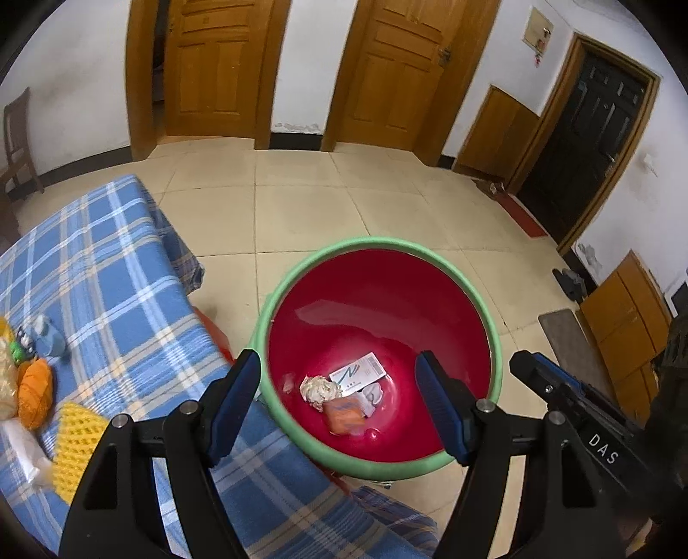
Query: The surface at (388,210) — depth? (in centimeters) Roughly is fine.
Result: About 133cm from the camera.
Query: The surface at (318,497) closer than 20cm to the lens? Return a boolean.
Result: true
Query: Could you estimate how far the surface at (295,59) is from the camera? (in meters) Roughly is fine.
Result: Its depth is about 1.09m.
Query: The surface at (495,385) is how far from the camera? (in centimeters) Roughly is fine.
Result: Around 20cm.
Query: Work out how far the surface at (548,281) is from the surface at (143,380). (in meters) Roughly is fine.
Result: Around 1.91m.
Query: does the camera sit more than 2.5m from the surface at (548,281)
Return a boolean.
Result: false
